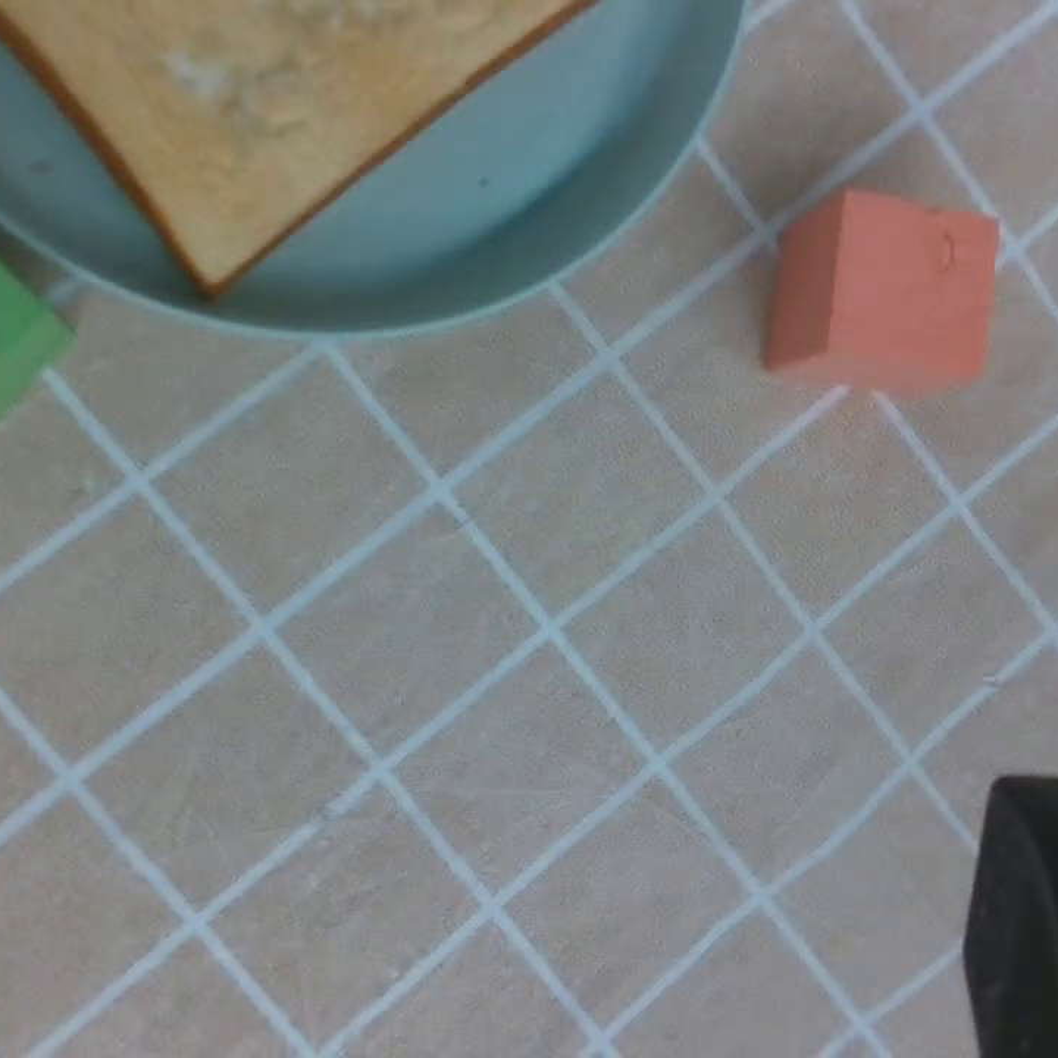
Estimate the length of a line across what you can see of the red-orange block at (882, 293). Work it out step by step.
True size ≈ 4.8 cm
Edges: (775, 277), (992, 310)
Apparent size = √((992 - 775)² + (310 - 277)²) = 219 px
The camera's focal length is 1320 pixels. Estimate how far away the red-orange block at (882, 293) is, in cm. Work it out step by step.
Depth = focal length · true size / apparent size = 1320 · 4.8 / 219 = 28.9 cm
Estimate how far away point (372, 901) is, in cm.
28.9
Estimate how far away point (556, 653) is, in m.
0.298
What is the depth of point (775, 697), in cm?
30.8
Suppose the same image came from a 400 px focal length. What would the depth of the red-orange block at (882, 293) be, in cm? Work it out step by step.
Depth = focal length · true size / apparent size = 400 · 4.8 / 219 = 8.8 cm
